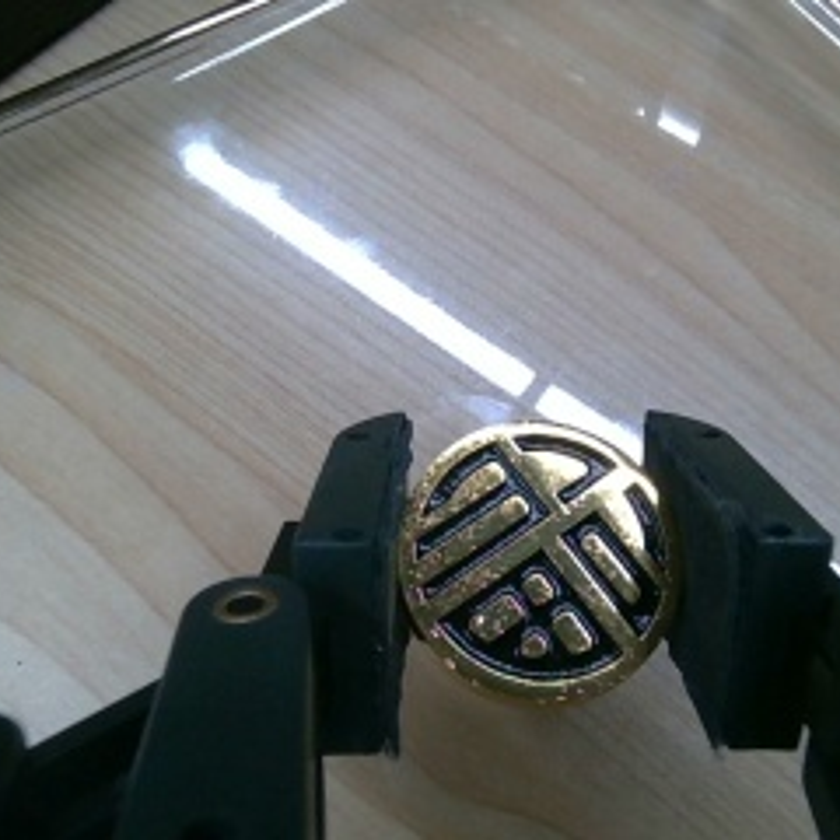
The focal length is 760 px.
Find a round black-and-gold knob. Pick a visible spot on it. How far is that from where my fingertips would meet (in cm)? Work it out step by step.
Where the fingertips would meet: at (520, 478), depth: about 11.2 cm
Round black-and-gold knob: at (537, 558), depth: about 8.6 cm
Ahead = object depth - fingertip depth = 8.6 - 11.2 = -2.6 cm
Right of the fingertips: about 0.0 cm
Down from the fingertips: about 0.7 cm
Total distance = sqrt(ahead^2 + right^2 + down^2) = sqrt((-2.6)^2 + 0.0^2 + 0.7^2) = 2.7 cm
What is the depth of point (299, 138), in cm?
15.8
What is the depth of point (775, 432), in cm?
14.1
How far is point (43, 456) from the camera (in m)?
0.131
